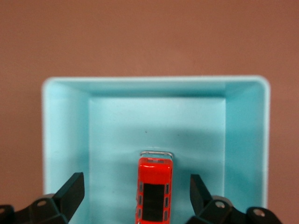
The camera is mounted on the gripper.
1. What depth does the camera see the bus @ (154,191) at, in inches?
Approximately 9.2 inches.
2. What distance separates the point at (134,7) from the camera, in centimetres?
Looks like 28.2 centimetres.
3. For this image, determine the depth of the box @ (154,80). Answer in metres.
Roughly 0.205 metres.
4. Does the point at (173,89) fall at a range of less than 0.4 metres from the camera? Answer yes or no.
Yes.
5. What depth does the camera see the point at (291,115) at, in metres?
Roughly 0.269 metres from the viewpoint.
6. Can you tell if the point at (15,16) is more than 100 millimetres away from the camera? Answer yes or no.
Yes.
